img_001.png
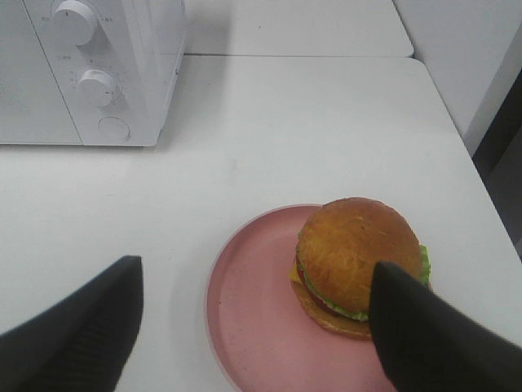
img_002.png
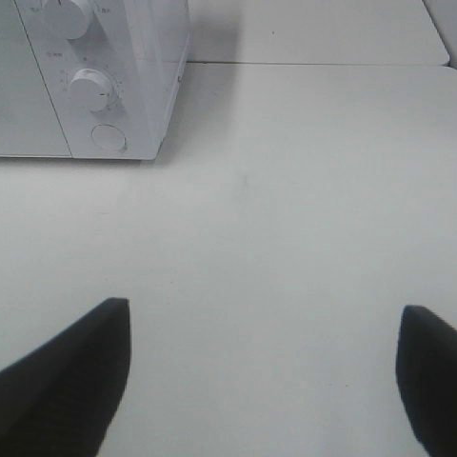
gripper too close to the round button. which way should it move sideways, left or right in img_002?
Right.
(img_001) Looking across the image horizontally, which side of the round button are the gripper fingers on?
Right.
